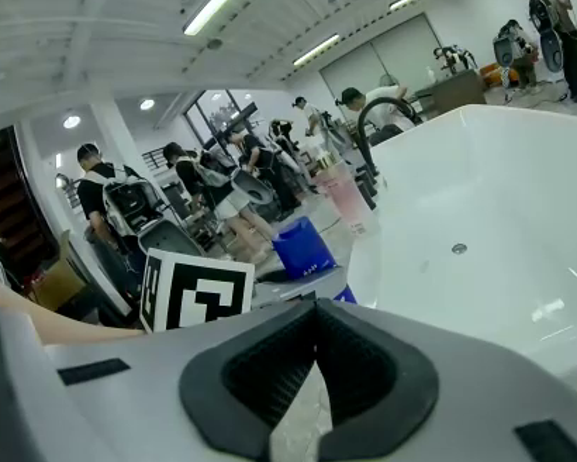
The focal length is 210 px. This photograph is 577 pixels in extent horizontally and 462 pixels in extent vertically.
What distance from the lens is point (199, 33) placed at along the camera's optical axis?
6.514 ft

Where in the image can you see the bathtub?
(541, 214)

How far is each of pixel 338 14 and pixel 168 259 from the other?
4.96 meters

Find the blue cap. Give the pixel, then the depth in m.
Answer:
[304,247], 0.234 m

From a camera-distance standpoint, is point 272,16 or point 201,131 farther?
point 201,131

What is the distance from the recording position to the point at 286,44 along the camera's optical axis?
130.62 inches

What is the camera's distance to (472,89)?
1128mm

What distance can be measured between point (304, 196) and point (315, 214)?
3.368ft

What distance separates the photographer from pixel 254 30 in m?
2.45

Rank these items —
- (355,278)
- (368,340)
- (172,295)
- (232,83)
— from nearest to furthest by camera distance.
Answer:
(368,340), (172,295), (355,278), (232,83)

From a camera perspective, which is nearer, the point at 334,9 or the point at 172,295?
the point at 172,295

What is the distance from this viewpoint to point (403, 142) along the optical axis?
112.1 cm

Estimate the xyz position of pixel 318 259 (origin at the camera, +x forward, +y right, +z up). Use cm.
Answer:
(24.1, 3.4, -3.3)

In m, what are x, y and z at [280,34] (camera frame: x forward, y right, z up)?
(2.881, -0.255, 3.502)

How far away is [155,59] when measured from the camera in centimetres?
205.0

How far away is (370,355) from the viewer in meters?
0.07

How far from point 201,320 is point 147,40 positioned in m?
3.10

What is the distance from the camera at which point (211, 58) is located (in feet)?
8.80

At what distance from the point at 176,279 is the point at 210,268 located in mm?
24
